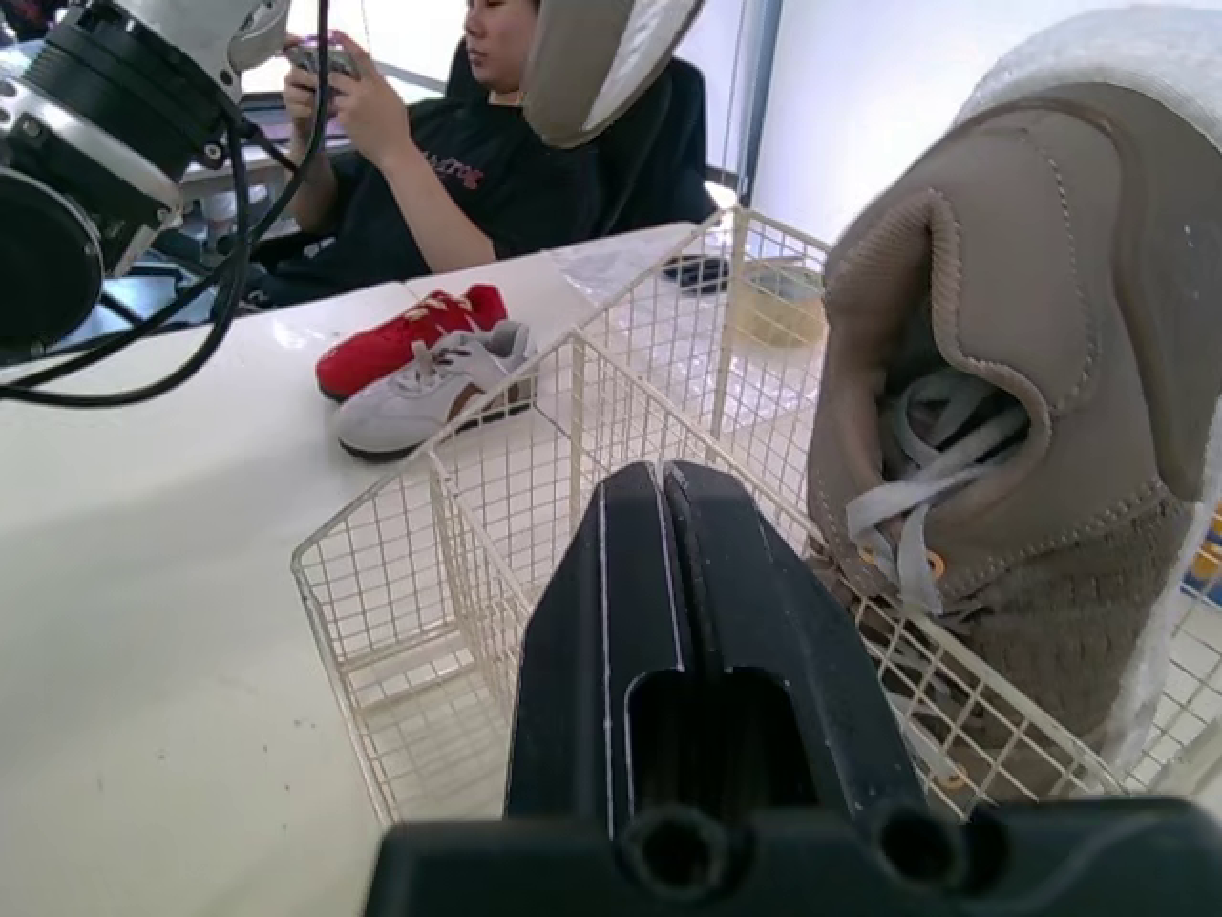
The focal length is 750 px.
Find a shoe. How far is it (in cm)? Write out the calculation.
Pixel: (379, 352)
Edges: (318, 381), (500, 292)
Span in pixels = √((500 - 318)² + (381 - 292)²) = 203 px
Physical span ≈ 16.4 cm
Distance = focal length · physical span / span in pixels = 750 · 16.4 / 203 = 60.6 cm
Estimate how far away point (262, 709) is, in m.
0.37
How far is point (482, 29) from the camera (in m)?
1.02
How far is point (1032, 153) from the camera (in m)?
0.13
